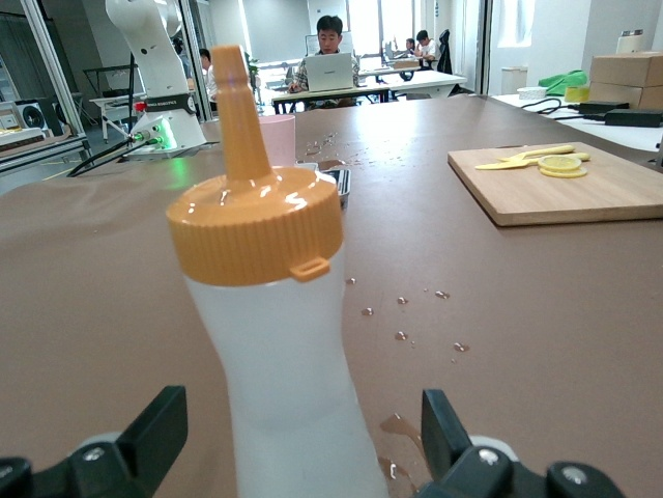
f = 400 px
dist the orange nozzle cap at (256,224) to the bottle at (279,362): 46 mm.
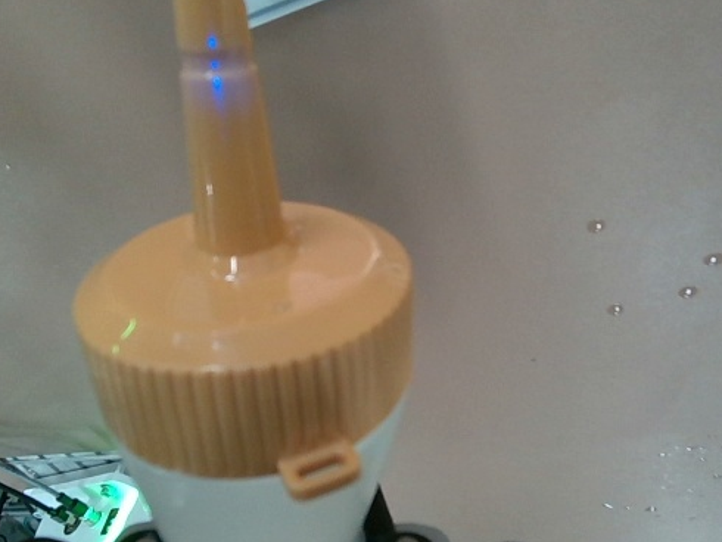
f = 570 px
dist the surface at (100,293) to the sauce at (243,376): 27 mm.
